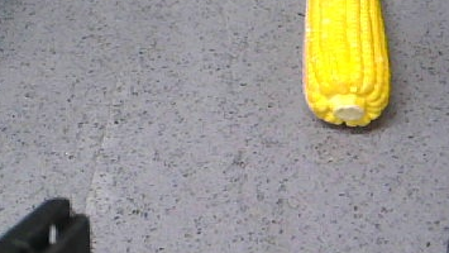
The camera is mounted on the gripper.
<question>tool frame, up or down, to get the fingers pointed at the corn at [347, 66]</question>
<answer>Down.</answer>
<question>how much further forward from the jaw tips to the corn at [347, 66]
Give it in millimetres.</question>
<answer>237 millimetres.</answer>
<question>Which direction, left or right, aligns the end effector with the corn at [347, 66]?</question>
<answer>Right.</answer>
